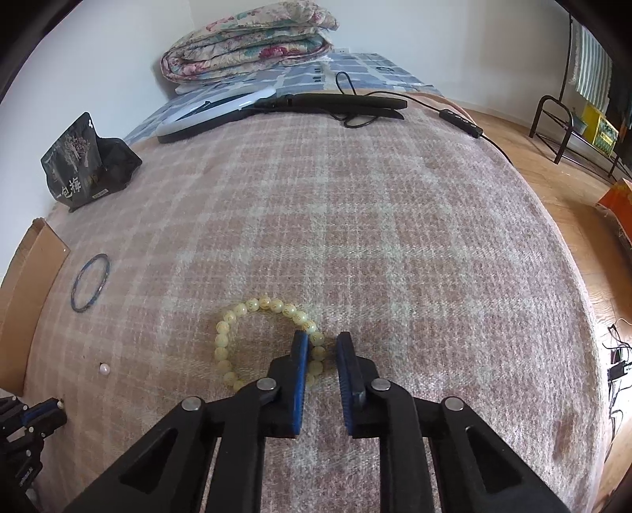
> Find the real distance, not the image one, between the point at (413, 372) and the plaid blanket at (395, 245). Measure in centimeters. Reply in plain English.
Best guess: 8.0cm.
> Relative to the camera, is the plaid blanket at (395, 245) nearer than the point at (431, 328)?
No
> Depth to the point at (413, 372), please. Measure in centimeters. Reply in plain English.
I'd say 10.9cm.
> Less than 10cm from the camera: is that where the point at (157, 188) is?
No
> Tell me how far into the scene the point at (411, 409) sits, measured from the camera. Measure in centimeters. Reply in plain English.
Roughly 6.2cm from the viewpoint.
